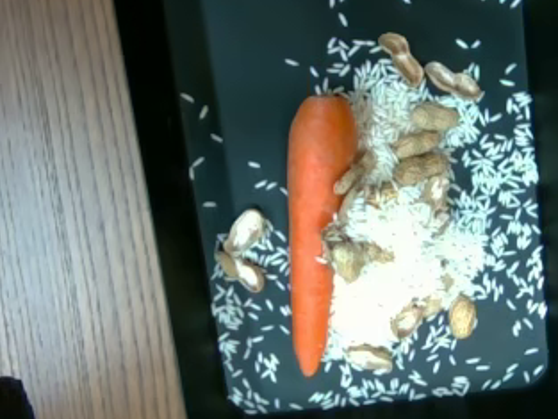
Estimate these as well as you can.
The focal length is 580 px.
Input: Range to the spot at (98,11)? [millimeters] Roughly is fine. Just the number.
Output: 283
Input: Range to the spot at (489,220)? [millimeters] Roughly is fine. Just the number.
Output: 277
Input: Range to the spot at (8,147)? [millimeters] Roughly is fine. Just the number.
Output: 300
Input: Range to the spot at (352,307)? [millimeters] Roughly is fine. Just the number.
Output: 281
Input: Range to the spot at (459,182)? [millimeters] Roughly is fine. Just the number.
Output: 275
